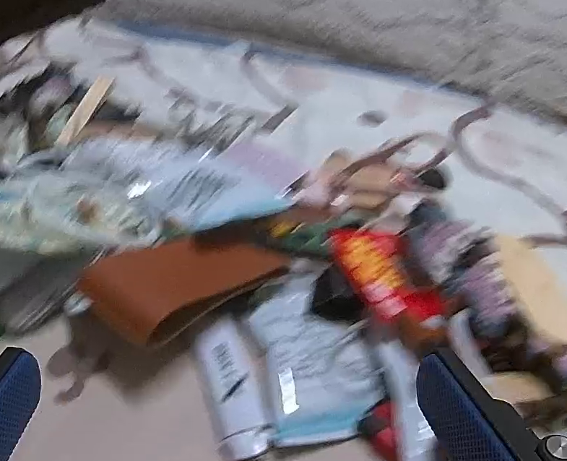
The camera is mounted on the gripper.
Where in the image do you see the brown wallet, and how far from the camera (in cm)? Return JSON.
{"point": [184, 290], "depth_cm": 19.0}

Give a pixel on the white tube, and its distance along the optical axis in cm. Return JSON.
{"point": [235, 398], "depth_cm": 18.2}

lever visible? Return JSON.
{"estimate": false}

